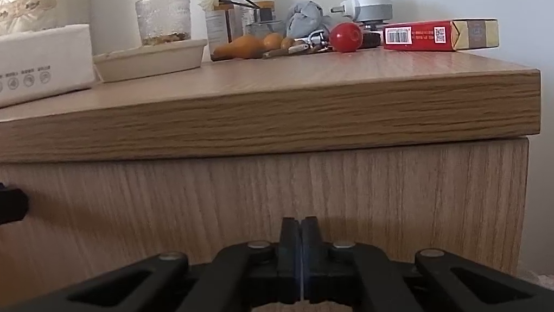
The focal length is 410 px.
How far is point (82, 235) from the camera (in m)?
0.20
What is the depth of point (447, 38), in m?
0.26
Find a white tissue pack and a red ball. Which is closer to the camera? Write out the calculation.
White tissue pack: at (13, 68), depth ≈ 26.8 cm
Red ball: at (345, 39), depth ≈ 37.5 cm
Compare the depths: 26.8 < 37.5
Closer to the camera: white tissue pack
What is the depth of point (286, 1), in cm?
59.7
